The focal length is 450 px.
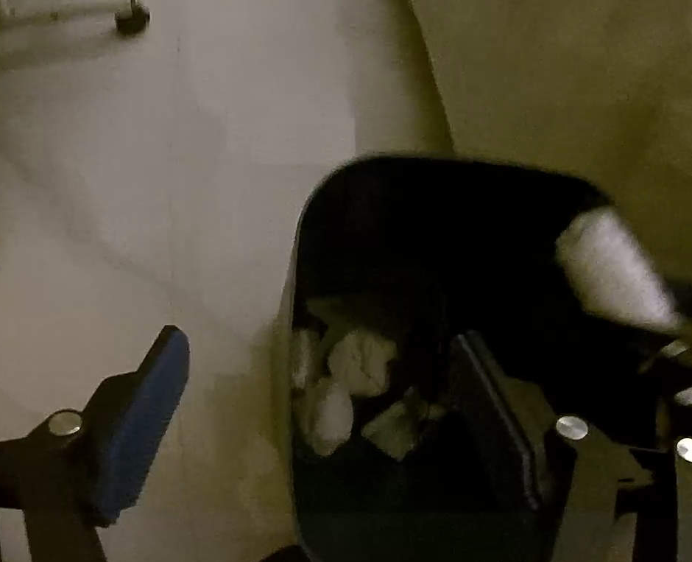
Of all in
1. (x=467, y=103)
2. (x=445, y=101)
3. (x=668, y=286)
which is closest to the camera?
(x=668, y=286)

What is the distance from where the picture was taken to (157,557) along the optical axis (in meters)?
0.39

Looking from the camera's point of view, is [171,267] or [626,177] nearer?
[626,177]

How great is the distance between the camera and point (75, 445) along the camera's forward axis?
0.07 meters

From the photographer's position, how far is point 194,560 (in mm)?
400

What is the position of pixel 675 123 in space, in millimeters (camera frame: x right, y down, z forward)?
(203, -86, 208)

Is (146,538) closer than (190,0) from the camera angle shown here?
Yes

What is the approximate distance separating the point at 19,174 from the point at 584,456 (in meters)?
0.59

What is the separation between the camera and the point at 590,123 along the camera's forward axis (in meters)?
0.28

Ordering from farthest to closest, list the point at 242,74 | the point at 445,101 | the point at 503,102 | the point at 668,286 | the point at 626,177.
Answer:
1. the point at 242,74
2. the point at 445,101
3. the point at 503,102
4. the point at 626,177
5. the point at 668,286

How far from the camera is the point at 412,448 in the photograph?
0.44 metres

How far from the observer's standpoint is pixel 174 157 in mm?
485

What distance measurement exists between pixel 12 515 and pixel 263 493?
0.30 m

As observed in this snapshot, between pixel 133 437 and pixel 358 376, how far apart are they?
1.252 ft

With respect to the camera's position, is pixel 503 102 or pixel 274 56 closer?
pixel 503 102

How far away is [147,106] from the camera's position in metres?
0.49

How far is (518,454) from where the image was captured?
7.9 cm

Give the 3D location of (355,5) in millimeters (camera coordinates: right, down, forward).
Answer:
(19, -416, 598)

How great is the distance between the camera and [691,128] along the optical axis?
7.82 inches

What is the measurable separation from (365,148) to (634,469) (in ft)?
1.68

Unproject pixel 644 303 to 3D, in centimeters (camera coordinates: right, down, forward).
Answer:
(13.0, 1.5, 16.6)

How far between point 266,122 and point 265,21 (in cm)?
17.7

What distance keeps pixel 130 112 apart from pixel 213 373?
0.33 meters
